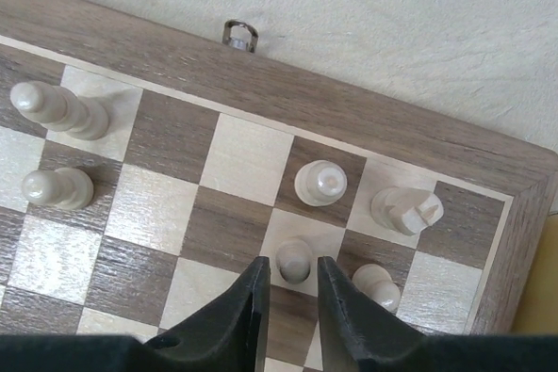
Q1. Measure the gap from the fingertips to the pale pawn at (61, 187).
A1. Roughly 8.4 cm

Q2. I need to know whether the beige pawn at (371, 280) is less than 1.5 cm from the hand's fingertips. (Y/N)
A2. N

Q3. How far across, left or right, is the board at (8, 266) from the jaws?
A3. Left by 11.2 cm

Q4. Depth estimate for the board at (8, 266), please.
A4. Roughly 15.9 cm

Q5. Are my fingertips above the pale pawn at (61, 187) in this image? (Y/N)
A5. N

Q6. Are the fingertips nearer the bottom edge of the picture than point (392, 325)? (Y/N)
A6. N

